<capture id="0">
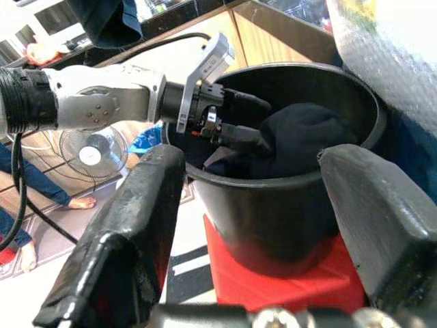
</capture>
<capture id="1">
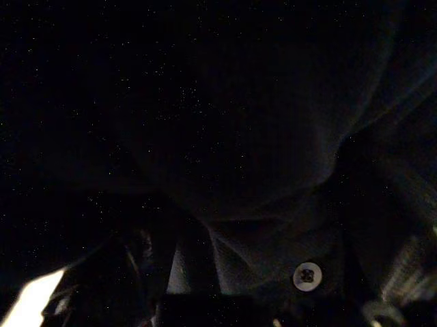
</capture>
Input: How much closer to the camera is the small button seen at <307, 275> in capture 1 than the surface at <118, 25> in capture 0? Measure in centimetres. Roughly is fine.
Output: 43 centimetres
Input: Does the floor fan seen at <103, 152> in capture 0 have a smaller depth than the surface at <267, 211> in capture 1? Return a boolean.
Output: false
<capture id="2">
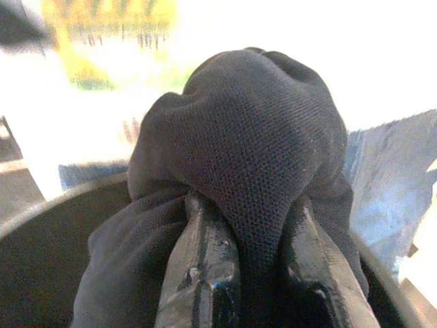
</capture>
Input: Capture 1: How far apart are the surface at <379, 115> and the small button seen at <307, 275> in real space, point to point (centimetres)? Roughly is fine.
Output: about 6 centimetres
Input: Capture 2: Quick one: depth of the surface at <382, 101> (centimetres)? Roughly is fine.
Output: about 25 centimetres
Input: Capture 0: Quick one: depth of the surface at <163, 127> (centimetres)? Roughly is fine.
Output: about 37 centimetres
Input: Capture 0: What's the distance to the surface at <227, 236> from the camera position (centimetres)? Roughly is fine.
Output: about 42 centimetres
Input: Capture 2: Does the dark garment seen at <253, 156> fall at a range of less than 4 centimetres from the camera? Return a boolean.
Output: false
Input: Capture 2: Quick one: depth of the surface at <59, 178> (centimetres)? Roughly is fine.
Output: about 23 centimetres
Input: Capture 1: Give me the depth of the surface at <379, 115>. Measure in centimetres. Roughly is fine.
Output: about 6 centimetres
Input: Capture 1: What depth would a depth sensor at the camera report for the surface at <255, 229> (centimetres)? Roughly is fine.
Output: about 8 centimetres
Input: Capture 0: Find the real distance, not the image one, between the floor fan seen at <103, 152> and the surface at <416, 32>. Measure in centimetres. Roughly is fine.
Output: about 123 centimetres
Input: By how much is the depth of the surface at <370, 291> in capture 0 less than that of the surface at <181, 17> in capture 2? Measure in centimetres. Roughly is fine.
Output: 9 centimetres
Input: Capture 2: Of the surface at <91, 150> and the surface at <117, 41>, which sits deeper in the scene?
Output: the surface at <91, 150>
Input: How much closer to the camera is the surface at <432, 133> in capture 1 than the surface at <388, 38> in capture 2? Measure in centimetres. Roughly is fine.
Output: 13 centimetres
